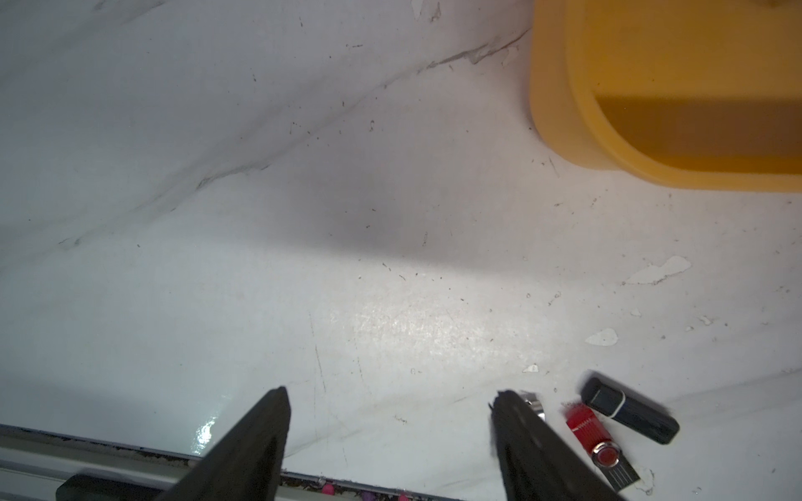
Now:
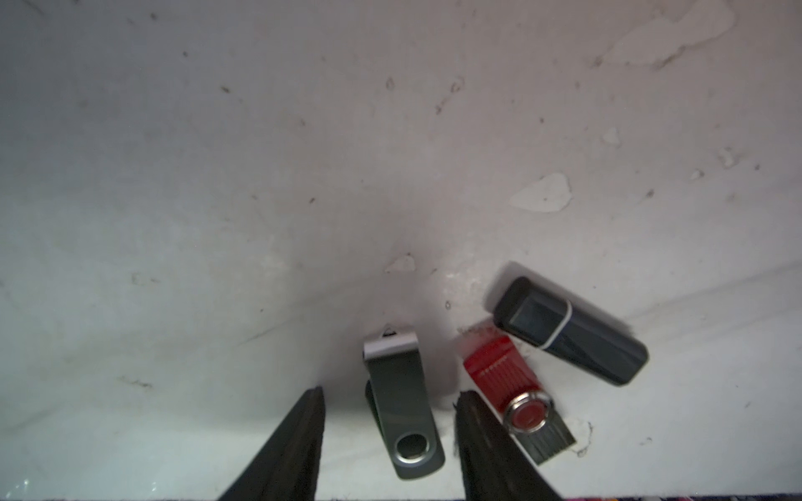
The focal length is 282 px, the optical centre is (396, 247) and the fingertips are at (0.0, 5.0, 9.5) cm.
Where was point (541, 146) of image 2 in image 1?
[599, 317]
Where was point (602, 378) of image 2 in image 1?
[651, 439]
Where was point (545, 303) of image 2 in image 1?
[609, 392]
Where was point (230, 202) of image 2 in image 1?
[457, 340]
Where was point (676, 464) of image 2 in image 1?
out of view
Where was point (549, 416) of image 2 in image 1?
[620, 458]
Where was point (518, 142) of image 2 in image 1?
[587, 315]
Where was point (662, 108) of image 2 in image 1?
[661, 300]
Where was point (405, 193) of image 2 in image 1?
[534, 337]
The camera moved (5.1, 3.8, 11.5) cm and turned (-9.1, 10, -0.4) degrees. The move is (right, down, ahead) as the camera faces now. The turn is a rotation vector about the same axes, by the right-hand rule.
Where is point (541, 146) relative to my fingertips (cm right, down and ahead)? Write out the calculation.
Match in image 1: (599, 317)
Lens distortion: small, but non-square pixels can throw off triangulation
Estimated depth ≈ 7.8 cm
Right of the camera ≈ 4.1 cm
Down from the camera ≈ -2.6 cm
Offset = (right, down, depth) − fingertips = (4.1, -2.6, 7.8) − (0.0, 5.0, 9.5) = (4.1, -7.6, -1.7) cm
Between the fingers? no
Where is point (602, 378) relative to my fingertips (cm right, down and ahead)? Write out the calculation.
Match in image 1: (651, 439)
Lens distortion: small, but non-square pixels can throw off triangulation
Estimated depth ≈ 9.9 cm
Right of the camera ≈ 7.3 cm
Down from the camera ≈ 4.4 cm
Offset = (right, down, depth) − fingertips = (7.3, 4.4, 9.9) − (0.0, 5.0, 9.5) = (7.3, -0.6, 0.4) cm
Between the fingers? no
